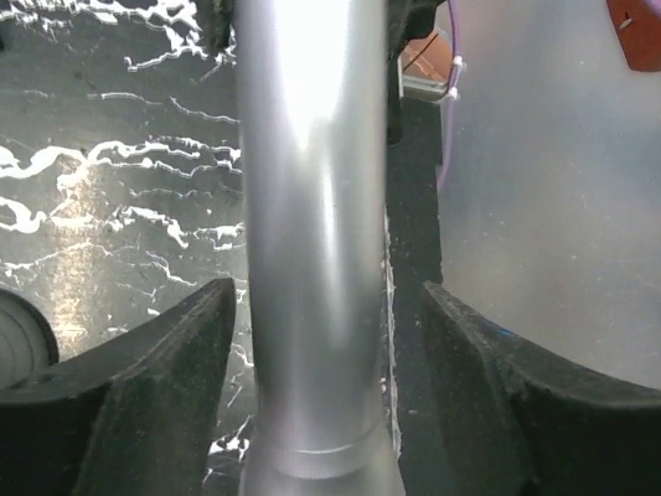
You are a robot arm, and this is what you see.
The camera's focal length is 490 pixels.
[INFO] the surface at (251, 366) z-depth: 371 mm.
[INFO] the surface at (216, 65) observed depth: 406 mm.
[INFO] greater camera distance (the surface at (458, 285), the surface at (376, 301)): The surface at (458, 285).
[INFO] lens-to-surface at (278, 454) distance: 122 mm.
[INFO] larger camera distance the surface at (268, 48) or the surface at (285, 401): The surface at (285, 401).
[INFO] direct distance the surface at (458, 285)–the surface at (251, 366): 200 mm.
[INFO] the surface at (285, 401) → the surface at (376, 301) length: 32 mm.
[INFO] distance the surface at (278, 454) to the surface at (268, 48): 94 mm.
